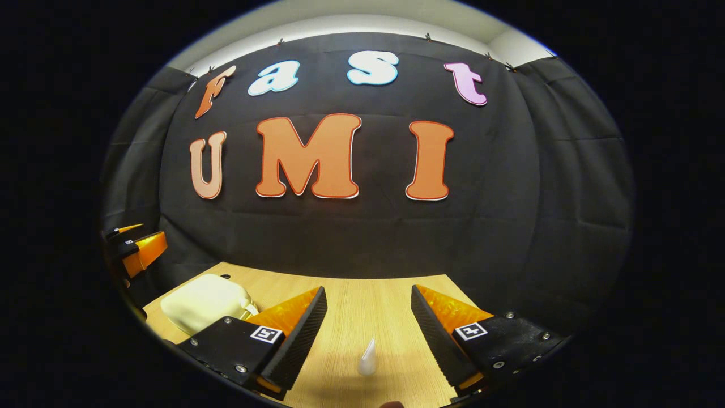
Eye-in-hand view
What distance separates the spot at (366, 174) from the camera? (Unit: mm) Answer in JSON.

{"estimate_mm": 564}

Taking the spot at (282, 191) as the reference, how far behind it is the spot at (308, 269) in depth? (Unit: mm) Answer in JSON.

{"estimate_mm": 108}

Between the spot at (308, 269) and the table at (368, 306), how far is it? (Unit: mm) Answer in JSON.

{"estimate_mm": 288}

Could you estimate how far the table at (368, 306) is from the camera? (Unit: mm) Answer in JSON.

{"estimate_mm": 523}

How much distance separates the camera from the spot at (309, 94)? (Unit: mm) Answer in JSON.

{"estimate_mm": 471}

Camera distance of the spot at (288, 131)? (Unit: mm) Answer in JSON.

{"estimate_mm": 496}

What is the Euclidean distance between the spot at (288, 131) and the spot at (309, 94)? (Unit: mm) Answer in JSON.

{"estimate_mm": 164}

